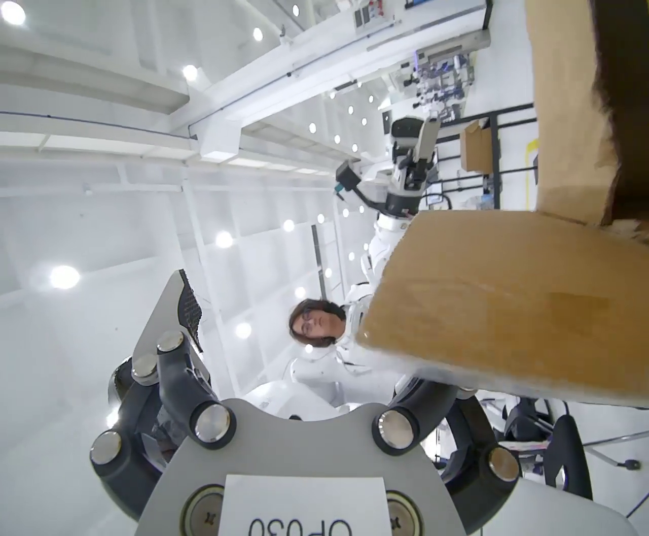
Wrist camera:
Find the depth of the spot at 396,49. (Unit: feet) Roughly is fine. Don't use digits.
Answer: nine feet
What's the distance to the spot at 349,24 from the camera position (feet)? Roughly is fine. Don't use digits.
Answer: nine feet
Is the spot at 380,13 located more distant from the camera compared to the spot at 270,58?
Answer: no
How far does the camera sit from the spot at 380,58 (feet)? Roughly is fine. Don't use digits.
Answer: ten feet
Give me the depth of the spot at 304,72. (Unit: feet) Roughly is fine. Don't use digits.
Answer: ten feet
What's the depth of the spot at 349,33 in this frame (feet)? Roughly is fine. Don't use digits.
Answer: nine feet
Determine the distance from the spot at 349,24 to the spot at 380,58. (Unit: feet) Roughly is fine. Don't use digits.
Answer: two feet
